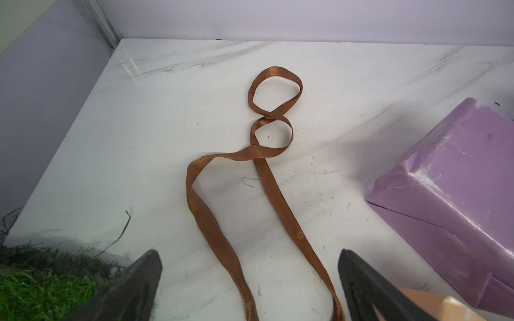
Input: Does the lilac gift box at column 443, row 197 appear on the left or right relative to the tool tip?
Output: right
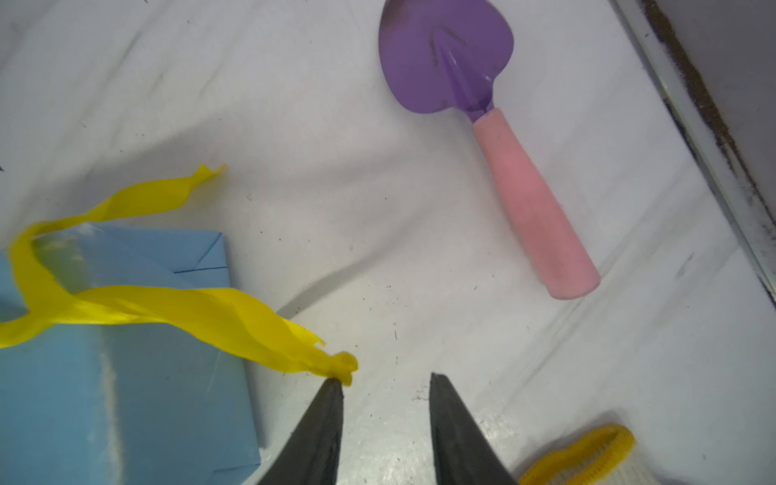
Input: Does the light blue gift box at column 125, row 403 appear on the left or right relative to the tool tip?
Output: left
